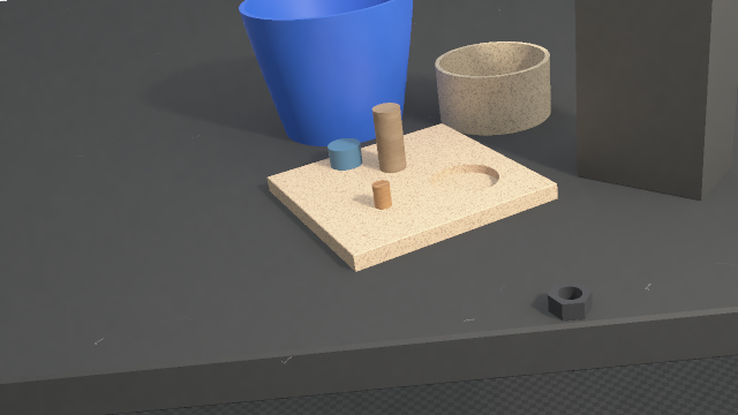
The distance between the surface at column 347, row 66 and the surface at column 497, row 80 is 11.1cm.
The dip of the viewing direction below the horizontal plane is 26°.
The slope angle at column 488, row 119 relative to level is 89°.
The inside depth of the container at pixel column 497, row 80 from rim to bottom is 4.1cm.
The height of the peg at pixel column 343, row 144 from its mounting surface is 1.5cm.
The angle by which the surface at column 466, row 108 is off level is 89°.
